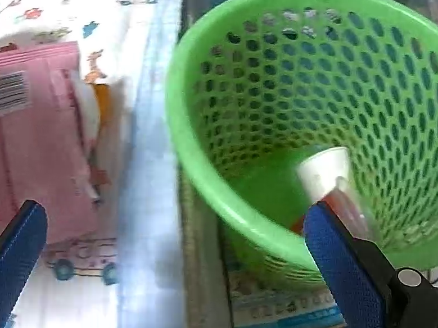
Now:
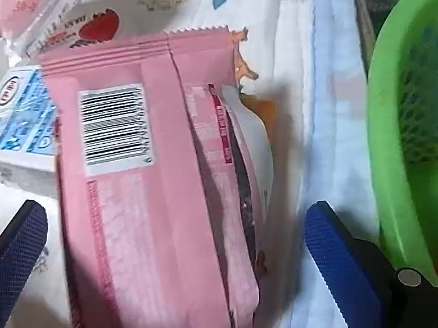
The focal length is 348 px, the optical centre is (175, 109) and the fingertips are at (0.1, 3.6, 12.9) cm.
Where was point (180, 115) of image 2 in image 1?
[46, 84]
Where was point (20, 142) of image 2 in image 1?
out of view
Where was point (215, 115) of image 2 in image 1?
[65, 83]
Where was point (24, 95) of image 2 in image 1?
out of view
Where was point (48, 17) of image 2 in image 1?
out of view
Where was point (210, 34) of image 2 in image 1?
[67, 45]
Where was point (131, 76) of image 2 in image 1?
[20, 68]
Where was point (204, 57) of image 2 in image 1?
[63, 57]
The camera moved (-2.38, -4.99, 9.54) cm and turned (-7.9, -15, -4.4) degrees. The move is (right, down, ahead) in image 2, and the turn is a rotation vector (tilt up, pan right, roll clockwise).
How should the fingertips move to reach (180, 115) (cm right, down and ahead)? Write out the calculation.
Match in image 1: (46, 84)
Lens distortion: small
With the camera's turn undone = (46, 84) rotated by (7.9, 15, 4.4) degrees = (145, 32)
Shift in y = 32 - 115 = -83 px
Pixels from centre = 32 - 109 = -77 px
Depth = (focal length * move down - pixels from centre * move ahead) / shift = (348 * (-4.99) - (-77) * 9.54) / (-83) = (-1736.52 - (-734.58)) / (-83) = -1001.94 / (-83) = 12.1 cm
Right of the camera = (x - centre x) * depth / focal length = (180 - 175) * 12.1 / 348 = 0.2 cm
Down from the camera = (y - centre y) * depth / focal length = (115 - 109) * 12.1 / 348 = 0.2 cm
Offset = (right, down, depth) - fingertips = (0.2, 0.2, 12.1) - (0.1, 3.6, 12.9) = (0.1, -3.4, -0.8) cm
Between the fingers? no
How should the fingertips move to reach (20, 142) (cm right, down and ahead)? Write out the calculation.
Match in image 1: out of view, so can't triangulate
Depth by eye ~ 15.3 cm
Right of the camera ~ -7.4 cm
Down from the camera ~ 1.5 cm
Offset = (right, down, depth) - fingertips = (-7.4, 1.5, 15.3) - (0.1, 3.6, 12.9) = (-7.5, -2.1, 2.4) cm
Between the fingers? no
